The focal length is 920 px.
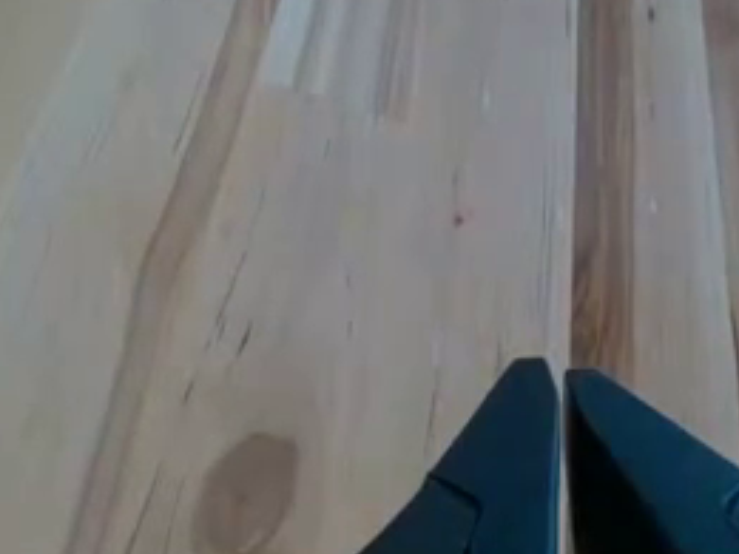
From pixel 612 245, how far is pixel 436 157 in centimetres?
5.1

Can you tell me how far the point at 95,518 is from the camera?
178 millimetres

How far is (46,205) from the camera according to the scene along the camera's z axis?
0.694 ft

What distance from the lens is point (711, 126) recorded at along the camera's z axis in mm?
266

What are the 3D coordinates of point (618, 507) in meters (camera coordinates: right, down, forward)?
(0.021, 0.019, 0.074)

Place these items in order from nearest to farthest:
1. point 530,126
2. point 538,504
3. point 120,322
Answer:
point 538,504, point 120,322, point 530,126

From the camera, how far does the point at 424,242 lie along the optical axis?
0.224m

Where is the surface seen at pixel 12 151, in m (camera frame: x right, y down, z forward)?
(-0.079, -0.028, 0.217)

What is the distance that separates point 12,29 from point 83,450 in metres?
0.112

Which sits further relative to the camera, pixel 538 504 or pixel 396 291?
pixel 396 291

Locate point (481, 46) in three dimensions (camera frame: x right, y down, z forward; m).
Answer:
(0.033, -0.067, 0.264)

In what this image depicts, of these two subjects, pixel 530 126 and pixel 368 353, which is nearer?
pixel 368 353

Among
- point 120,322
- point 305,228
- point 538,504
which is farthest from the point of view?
point 305,228

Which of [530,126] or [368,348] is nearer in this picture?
[368,348]

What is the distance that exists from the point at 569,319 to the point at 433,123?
6.5 cm

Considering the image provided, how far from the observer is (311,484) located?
189 millimetres

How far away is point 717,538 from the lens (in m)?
0.062

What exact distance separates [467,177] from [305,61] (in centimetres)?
5.4

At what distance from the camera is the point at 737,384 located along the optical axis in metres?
0.219

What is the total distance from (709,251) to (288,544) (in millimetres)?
135

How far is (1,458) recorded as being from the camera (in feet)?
0.594

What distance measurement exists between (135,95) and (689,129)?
0.155 metres

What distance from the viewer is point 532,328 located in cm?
21.7
